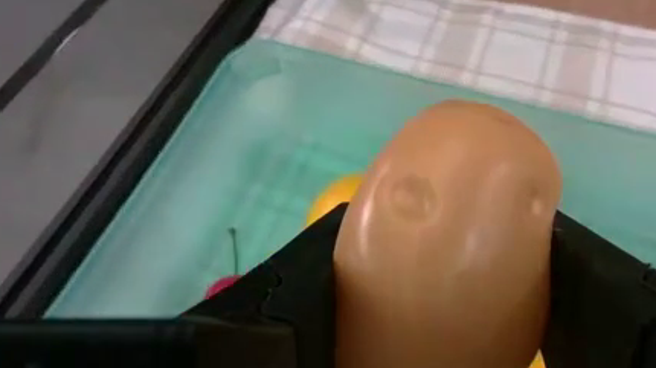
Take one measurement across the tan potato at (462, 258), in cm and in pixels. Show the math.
Real size ≈ 3.5 cm
Endpoints: (337, 245), (547, 267)
Size in the image = √((547 − 337)² + (267 − 245)²) = 211 px
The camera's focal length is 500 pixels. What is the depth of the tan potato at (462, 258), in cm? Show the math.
Depth = focal length × real size ÷ size in the image = 500 × 3.5 ÷ 211 = 8.3 cm
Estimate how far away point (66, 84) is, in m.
1.452
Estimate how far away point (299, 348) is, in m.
0.061
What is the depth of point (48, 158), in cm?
131.2
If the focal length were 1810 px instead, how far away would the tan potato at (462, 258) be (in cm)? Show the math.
Depth = focal length × real size ÷ size in the image = 1810 × 3.5 ÷ 211 = 30.0 cm
